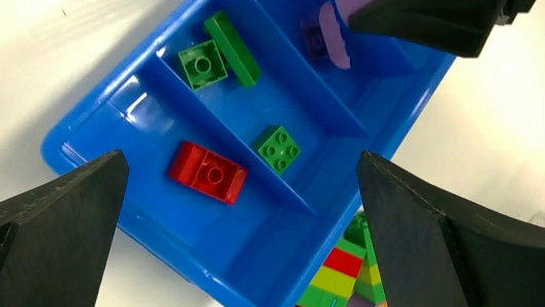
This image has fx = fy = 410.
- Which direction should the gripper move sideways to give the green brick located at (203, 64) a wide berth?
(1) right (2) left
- (1)
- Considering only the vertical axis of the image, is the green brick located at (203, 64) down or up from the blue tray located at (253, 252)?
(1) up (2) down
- (1)
